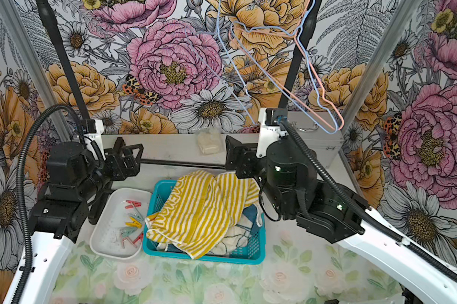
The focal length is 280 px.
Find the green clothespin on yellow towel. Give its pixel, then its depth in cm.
(124, 232), 92.7 cm
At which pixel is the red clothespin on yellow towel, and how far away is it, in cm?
(137, 240), 91.9 cm
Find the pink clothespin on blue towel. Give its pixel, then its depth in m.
(127, 238), 0.921 m
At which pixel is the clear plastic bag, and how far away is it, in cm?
(209, 139), 123.0 cm
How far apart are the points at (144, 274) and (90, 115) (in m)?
0.68
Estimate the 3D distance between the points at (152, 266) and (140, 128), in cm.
61.1
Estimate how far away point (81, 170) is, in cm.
52.1
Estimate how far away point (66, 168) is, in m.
0.48
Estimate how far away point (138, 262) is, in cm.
88.6
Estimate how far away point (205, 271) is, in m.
0.87
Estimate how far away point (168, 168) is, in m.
1.13
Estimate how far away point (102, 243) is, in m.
0.92
